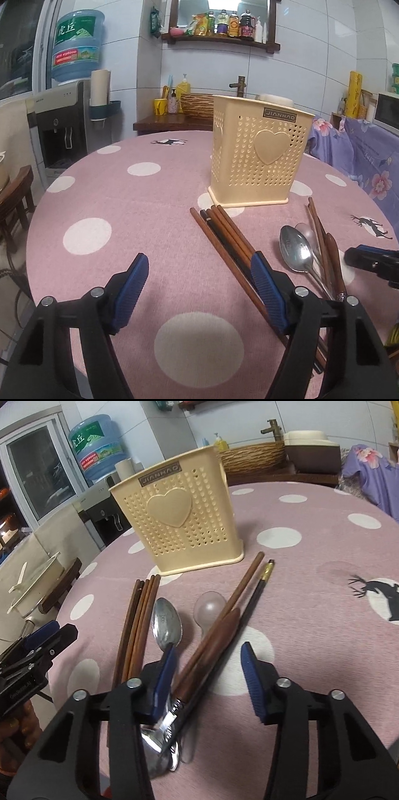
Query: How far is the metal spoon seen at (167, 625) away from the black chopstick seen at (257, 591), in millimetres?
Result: About 99 mm
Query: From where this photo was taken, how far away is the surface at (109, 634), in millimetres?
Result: About 237 mm
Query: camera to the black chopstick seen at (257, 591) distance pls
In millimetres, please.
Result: About 192 mm
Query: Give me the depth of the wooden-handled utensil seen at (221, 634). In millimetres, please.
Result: About 155 mm
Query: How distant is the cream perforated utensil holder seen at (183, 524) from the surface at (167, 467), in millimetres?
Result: About 75 mm
